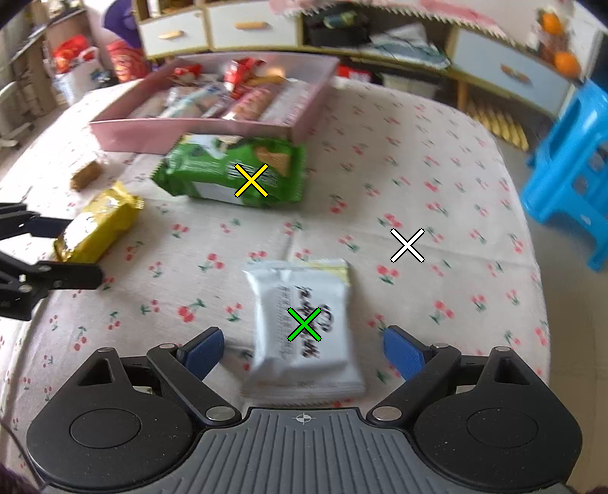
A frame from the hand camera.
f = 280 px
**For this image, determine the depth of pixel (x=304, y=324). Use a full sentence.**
From where the picture was taken, pixel (x=304, y=324) is about 148 millimeters away.

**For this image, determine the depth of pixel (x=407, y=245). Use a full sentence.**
The z-distance from the camera to pixel (x=407, y=245) is 190 millimeters.

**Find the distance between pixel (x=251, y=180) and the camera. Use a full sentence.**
From the lens, pixel (x=251, y=180) is about 178 millimeters away.

